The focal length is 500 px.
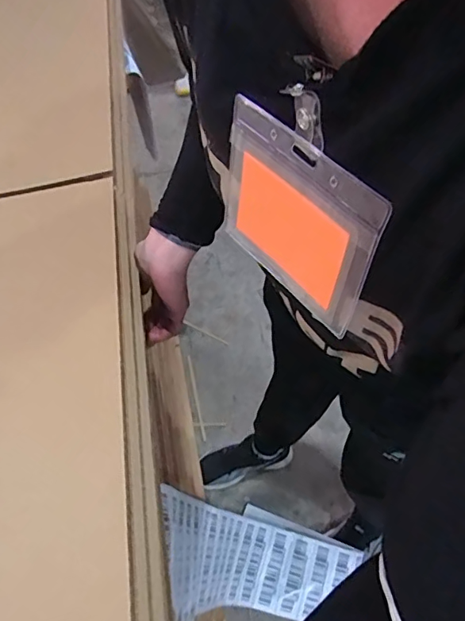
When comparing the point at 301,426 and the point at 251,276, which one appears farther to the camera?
the point at 251,276

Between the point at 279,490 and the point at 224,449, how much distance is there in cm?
17.1

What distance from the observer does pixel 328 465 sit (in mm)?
1282

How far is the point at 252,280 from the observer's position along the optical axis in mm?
1596

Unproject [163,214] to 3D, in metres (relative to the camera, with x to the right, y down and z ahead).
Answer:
(-0.074, -0.103, 0.532)

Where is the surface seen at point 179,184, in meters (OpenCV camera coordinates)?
(-0.056, -0.133, 0.526)

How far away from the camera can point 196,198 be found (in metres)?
0.530

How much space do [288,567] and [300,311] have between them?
797mm

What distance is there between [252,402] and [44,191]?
88.0 centimetres

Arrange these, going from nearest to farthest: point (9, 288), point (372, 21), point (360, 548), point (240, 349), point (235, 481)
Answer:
point (372, 21) < point (9, 288) < point (360, 548) < point (235, 481) < point (240, 349)

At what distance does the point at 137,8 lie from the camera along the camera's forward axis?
1736 mm

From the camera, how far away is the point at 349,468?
76.7 centimetres

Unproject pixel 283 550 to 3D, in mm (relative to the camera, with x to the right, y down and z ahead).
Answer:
(106, 496, 1026)

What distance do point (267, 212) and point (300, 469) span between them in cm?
112.5

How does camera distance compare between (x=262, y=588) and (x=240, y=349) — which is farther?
(x=240, y=349)

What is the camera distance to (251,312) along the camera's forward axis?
60.33 inches

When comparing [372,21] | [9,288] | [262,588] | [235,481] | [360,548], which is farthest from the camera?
[235,481]

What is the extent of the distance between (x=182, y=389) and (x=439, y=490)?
929mm

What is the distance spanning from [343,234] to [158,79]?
206.6cm

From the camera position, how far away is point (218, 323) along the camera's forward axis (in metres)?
1.542

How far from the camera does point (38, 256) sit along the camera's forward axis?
1.857 ft

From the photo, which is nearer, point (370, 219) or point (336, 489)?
point (370, 219)

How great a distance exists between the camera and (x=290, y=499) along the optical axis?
1222mm
